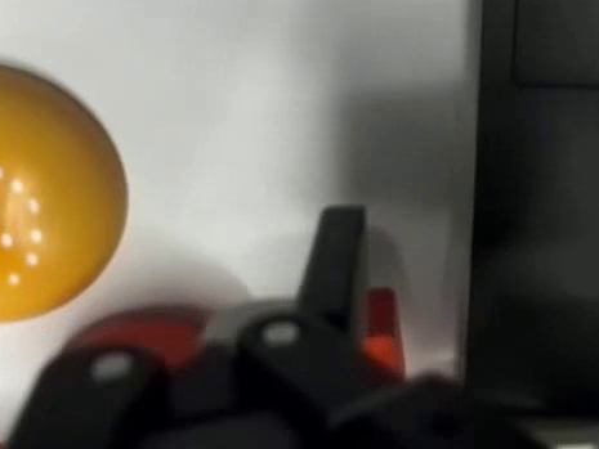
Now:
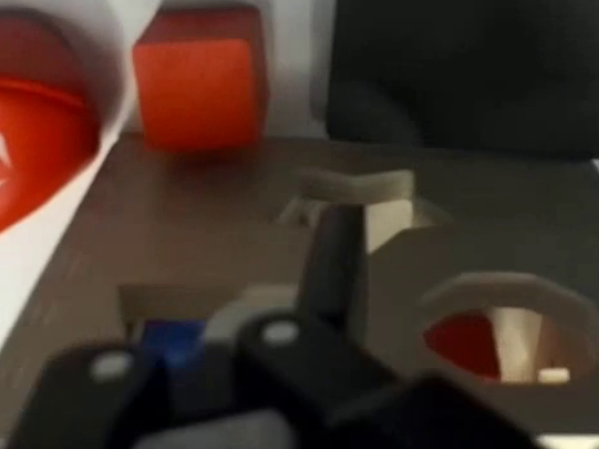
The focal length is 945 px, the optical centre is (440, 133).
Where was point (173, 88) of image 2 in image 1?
hidden
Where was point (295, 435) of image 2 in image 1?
on the gripper
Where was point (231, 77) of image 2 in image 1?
hidden
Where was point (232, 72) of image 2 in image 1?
hidden
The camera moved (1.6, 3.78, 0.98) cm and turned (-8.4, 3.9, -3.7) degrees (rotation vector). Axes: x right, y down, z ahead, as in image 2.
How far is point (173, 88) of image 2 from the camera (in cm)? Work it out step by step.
Match in image 1: hidden, so can't triangulate
Estimated depth ≈ 23.3 cm
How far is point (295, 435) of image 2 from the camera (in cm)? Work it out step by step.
Match in image 1: it moves with the camera, so can't triangulate
Estimated depth ≈ 10.7 cm
